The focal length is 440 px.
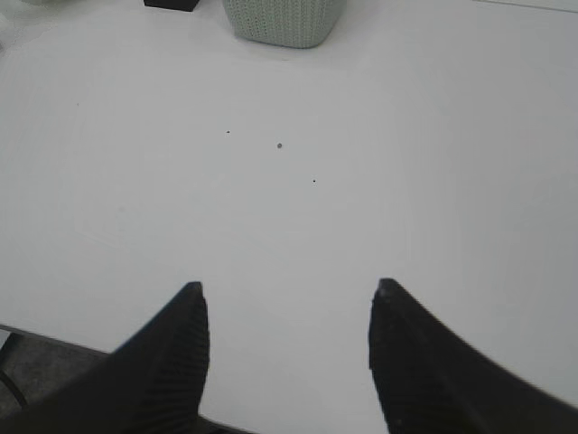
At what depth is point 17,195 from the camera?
42.3 centimetres

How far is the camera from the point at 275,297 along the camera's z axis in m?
0.36

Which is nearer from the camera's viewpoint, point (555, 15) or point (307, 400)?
point (307, 400)

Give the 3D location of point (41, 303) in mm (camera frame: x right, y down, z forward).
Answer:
(-199, 83, 358)

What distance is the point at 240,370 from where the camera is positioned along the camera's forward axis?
0.32 metres

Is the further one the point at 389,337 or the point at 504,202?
the point at 504,202

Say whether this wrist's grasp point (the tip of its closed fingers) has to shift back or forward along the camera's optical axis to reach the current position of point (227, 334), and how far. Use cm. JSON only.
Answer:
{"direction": "forward", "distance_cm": 21.8}

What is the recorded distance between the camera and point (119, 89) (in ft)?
1.70

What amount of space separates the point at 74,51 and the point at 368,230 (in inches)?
17.22

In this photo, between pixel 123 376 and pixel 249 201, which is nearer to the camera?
pixel 123 376

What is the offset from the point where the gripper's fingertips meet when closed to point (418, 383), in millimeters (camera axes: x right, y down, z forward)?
(25, 9, -38)

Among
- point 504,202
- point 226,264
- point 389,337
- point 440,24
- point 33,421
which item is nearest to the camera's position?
point 33,421

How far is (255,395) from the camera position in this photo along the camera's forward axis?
12.28 inches

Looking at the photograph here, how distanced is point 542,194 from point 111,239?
1.290 feet

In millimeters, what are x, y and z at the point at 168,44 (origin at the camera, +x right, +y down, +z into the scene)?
(-156, -197, 568)

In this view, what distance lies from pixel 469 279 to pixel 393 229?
7.3 cm

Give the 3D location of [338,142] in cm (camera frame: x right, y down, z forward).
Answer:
(4.9, -6.0, 46.0)

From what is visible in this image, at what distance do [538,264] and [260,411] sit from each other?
0.25 meters

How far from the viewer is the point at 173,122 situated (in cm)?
48.2

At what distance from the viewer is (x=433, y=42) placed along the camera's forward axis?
0.56m

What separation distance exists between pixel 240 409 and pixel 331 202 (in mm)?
191

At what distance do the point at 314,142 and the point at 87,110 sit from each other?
0.26 m

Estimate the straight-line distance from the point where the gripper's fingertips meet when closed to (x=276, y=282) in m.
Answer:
0.25

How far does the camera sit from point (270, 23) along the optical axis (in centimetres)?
52.2

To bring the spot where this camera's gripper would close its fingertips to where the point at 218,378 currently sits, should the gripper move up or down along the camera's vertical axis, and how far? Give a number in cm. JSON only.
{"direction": "down", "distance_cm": 10.3}

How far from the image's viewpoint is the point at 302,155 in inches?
17.74

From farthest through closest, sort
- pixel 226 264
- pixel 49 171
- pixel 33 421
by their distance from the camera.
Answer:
pixel 49 171 → pixel 226 264 → pixel 33 421
